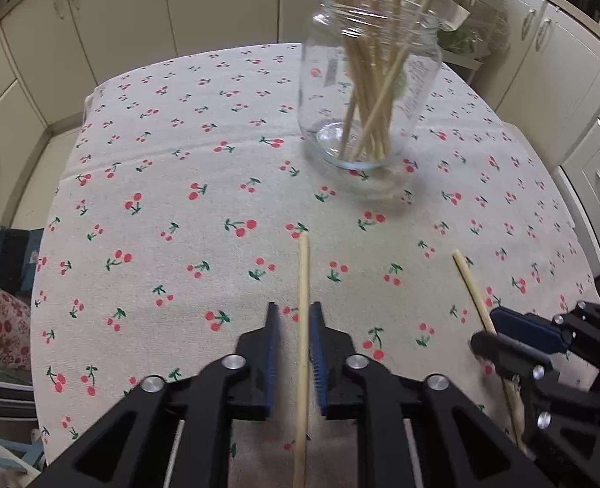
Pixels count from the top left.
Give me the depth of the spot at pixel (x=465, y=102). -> 10.1 inches.
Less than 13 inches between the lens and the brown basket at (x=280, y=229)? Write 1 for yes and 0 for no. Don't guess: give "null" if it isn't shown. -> null
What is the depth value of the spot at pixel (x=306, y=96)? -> 6.1 inches.
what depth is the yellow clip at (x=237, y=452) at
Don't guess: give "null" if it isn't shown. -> null
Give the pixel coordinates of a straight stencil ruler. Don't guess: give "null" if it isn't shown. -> null
